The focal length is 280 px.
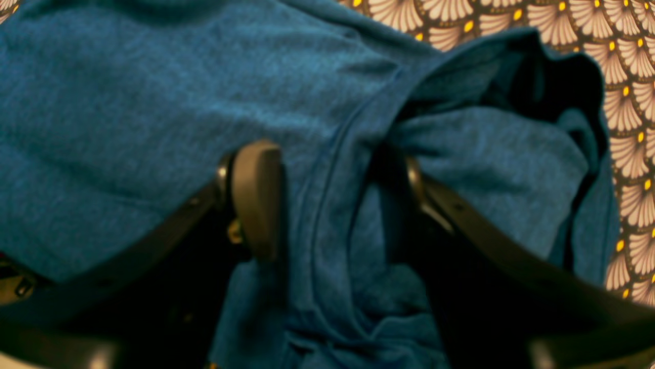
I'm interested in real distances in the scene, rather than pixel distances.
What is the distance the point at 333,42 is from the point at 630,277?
200 mm

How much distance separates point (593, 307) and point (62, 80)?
0.18 m

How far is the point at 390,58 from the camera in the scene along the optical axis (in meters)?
0.15

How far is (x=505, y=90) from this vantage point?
0.445 ft

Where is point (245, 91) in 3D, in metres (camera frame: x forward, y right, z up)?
(0.126, -0.037, 0.042)

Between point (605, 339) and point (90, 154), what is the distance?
16.1cm

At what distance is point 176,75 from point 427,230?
0.12 meters

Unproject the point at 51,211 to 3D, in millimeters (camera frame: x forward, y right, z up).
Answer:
(113, -113, -11)

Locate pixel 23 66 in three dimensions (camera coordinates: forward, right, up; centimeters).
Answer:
(11.8, -13.1, 5.1)

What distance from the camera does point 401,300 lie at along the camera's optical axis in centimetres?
11.2

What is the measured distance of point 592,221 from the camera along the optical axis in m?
0.13

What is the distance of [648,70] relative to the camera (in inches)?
6.03

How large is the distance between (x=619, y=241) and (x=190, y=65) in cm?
23.8

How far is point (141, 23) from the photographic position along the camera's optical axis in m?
0.13

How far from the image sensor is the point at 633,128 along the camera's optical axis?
152mm

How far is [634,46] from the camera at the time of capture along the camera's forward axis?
153 mm

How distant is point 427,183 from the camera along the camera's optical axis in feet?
0.29

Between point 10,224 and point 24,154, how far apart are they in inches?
1.16
